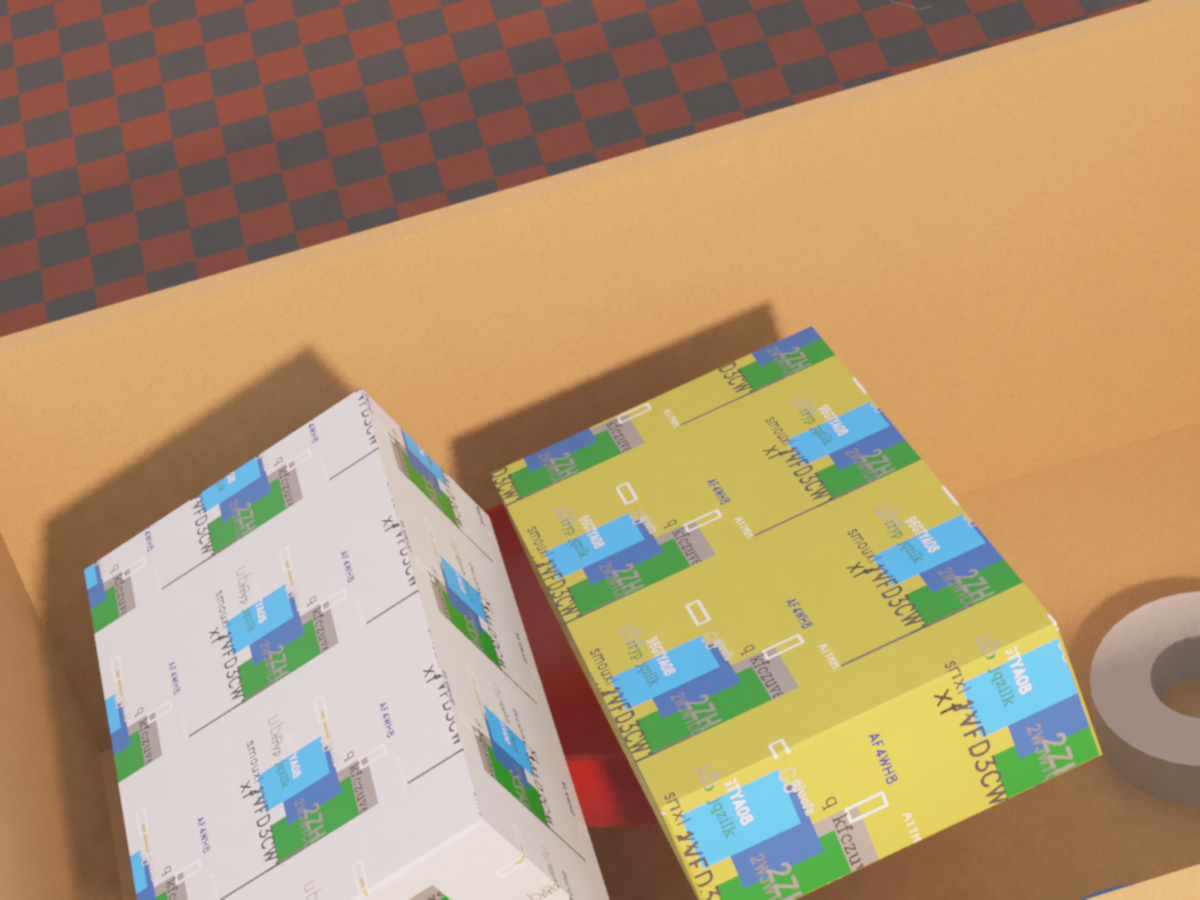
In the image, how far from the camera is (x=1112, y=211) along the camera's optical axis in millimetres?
908

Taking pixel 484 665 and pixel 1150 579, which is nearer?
pixel 484 665

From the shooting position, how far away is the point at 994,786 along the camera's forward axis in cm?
69.1

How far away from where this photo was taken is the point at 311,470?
76.9 centimetres

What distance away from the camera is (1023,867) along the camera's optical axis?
0.864 m

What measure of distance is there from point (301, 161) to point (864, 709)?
545 mm

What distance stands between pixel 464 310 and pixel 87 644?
164mm

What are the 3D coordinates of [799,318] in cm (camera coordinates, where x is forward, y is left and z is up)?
(90.6, -6.0, 4.0)

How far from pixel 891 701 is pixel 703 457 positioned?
0.457ft

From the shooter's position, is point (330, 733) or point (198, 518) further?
point (198, 518)

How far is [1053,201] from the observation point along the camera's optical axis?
90.0 cm

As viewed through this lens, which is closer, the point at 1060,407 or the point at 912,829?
the point at 912,829

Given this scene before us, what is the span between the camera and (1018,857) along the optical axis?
0.867 meters

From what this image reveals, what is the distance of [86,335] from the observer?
84.6 centimetres

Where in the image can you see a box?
(792, 624)

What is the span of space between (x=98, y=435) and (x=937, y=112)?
26.0cm

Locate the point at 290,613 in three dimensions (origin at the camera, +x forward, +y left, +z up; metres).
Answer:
(0.741, 0.076, -0.040)

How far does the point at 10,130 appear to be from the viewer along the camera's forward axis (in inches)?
47.68
